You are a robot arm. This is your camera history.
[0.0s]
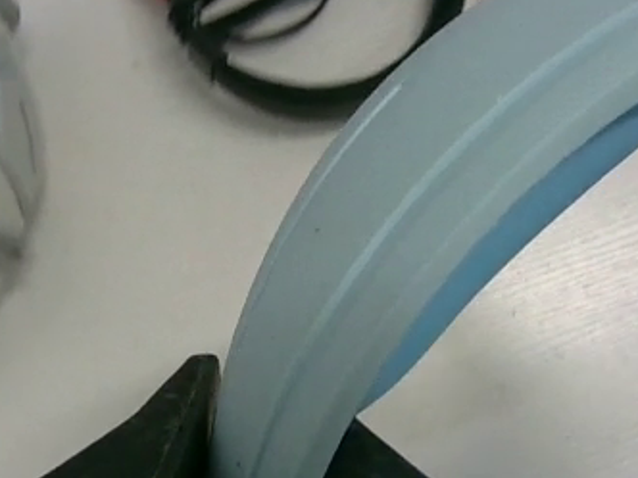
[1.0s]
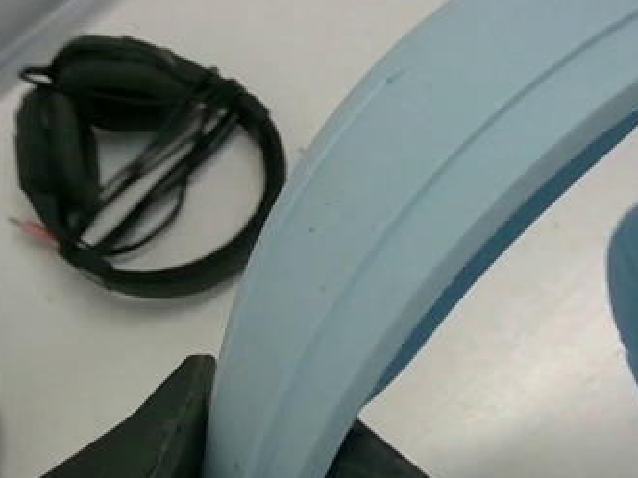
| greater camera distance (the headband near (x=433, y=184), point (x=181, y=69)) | point (x=181, y=69) |
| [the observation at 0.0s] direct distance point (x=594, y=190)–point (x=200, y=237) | 0.213 meters |
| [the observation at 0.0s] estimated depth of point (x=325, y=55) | 0.430 meters |
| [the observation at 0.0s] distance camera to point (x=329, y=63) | 0.429 meters |
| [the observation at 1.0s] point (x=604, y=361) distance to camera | 0.437 meters |
